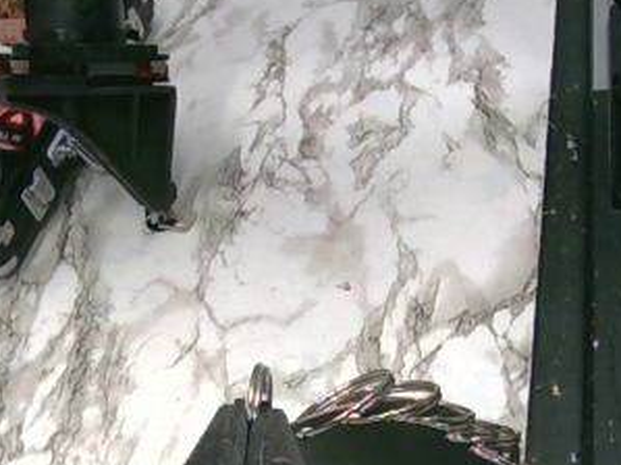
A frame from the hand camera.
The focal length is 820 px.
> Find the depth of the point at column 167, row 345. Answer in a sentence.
The depth of the point at column 167, row 345 is 47.0 cm.
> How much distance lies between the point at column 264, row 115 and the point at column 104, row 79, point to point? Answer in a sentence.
The distance separating the point at column 264, row 115 and the point at column 104, row 79 is roughly 15.9 cm.
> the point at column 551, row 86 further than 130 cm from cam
No
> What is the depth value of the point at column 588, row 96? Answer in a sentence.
The point at column 588, row 96 sits 55.8 cm from the camera.
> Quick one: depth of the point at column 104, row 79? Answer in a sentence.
The distance from the camera to the point at column 104, row 79 is 46.4 cm.
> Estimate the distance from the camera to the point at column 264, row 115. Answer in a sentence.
From where the picture was taken, the point at column 264, row 115 is about 60.0 cm away.
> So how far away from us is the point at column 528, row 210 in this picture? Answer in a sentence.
By my estimate, the point at column 528, row 210 is 49.7 cm from the camera.
